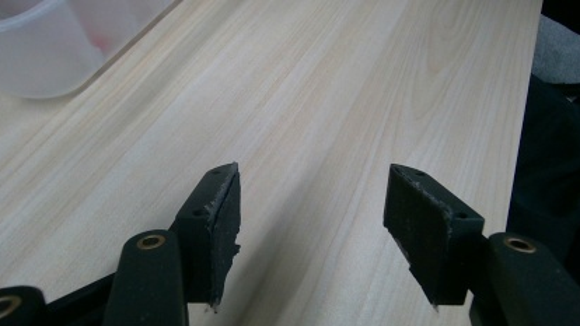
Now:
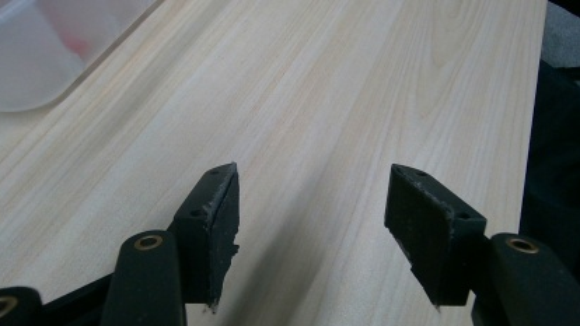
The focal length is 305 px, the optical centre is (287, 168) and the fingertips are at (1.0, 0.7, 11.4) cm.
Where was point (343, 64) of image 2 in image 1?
[344, 67]
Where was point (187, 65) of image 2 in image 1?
[198, 62]
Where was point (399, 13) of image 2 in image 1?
[399, 22]
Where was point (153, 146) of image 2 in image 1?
[164, 135]
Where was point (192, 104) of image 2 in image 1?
[202, 98]
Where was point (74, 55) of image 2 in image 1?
[97, 49]
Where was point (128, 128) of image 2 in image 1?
[141, 118]
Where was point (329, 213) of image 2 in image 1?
[327, 204]
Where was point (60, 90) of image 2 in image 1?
[82, 81]
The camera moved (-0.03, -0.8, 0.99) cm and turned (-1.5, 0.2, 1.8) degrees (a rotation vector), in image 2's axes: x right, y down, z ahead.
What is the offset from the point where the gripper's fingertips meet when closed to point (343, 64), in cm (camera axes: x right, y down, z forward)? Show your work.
Same point in image 1: (344, 67)
Lens distortion: small
Without the rotation = (344, 67) rotated by (1.5, -0.2, -1.8) degrees = (340, 56)
Parallax in y = 56 - 64 = -8 px, too small to triangulate
Depth by eye: about 17.8 cm
Right of the camera = (x - centre x) * depth / focal length = (343 - 287) * 17.8 / 305 = 3.3 cm
Down from the camera = (y - centre y) * depth / focal length = (64 - 168) * 17.8 / 305 = -6.1 cm
From the fingertips = (right, down, depth) - fingertips = (3.3, -6.1, 17.8) - (1.0, 0.7, 11.4) = (2.3, -6.8, 6.4) cm
Would closing now pinch that exact spot? no
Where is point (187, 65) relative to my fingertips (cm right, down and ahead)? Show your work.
Same point in image 1: (198, 62)
Lens distortion: small
Without the rotation = (198, 62) rotated by (1.5, -0.2, -1.8) degrees = (193, 56)
Parallax in y = 56 - 65 = -9 px, too small to triangulate
Depth by eye: about 15.7 cm
Right of the camera = (x - centre x) * depth / focal length = (187 - 287) * 15.7 / 305 = -5.1 cm
Down from the camera = (y - centre y) * depth / focal length = (65 - 168) * 15.7 / 305 = -5.3 cm
From the fingertips = (right, down, depth) - fingertips = (-5.1, -5.3, 15.7) - (1.0, 0.7, 11.4) = (-6.1, -6.0, 4.3) cm
Would closing now pinch that exact spot? no
